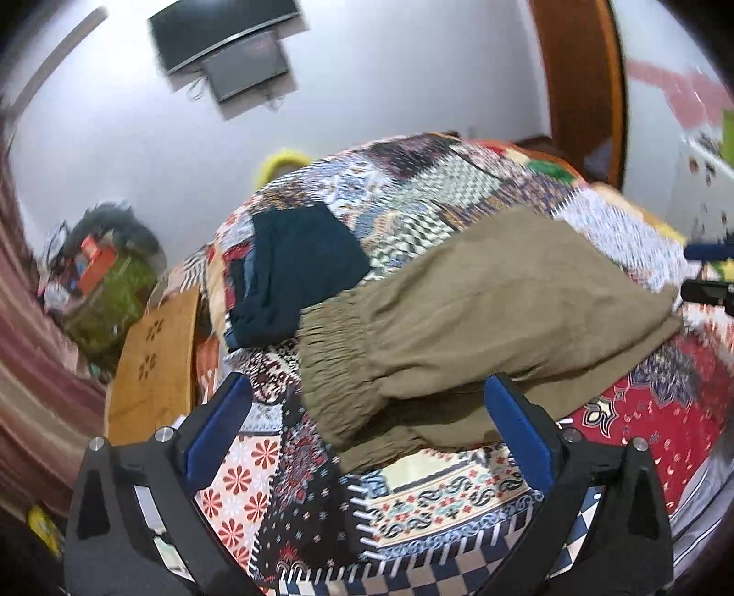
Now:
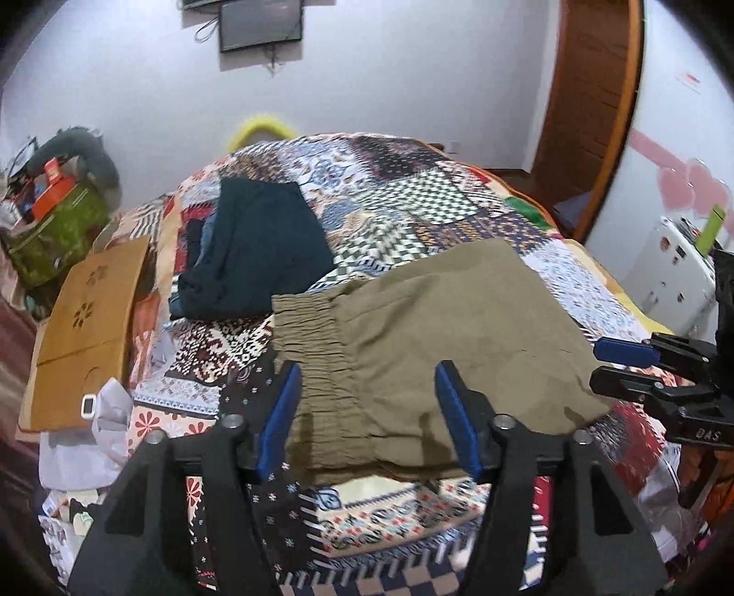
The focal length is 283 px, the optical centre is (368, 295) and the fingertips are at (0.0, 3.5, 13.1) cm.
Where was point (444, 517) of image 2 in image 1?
[496, 493]
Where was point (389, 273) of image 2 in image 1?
[416, 260]
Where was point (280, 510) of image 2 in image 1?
[332, 504]
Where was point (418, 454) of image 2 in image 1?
[462, 428]
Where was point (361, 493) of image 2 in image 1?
[408, 475]
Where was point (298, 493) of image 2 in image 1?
[349, 484]
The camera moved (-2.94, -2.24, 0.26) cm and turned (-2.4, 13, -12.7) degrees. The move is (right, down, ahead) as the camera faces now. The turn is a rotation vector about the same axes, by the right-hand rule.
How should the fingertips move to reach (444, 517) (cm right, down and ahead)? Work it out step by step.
Match in image 1: (496, 493)
Lens distortion: large, but it mostly cancels out here
With the camera's turn undone = (496, 493) rotated by (2.4, -13, 12.7) degrees = (382, 480)
Parallax in x = 382 - 444 = -62 px
Pixels from centre = 382 - 368 = 14 px
Depth = (focal length × move right - pixels from centre × move ahead) / parallax = (283 × (-2.94) - 14 × 0.26) / (-62) = (-832.02 - 3.64) / (-62) = -835.66 / (-62) = 13.5 cm
Right of the camera ≈ 4.9 cm
Down from the camera ≈ 14.4 cm
Offset = (right, down, depth) - fingertips = (4.9, 14.4, 13.5) - (0.0, 3.5, 13.1) = (4.9, 10.9, 0.4) cm
Between the fingers? no
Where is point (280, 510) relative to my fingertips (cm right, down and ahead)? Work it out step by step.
Match in image 1: (332, 504)
Lens distortion: too large to triangulate
Depth ≈ 14.6 cm
Right of the camera ≈ -6.1 cm
Down from the camera ≈ 14.9 cm
Offset = (right, down, depth) - fingertips = (-6.1, 14.9, 14.6) - (0.0, 3.5, 13.1) = (-6.1, 11.4, 1.5) cm
Between the fingers? no
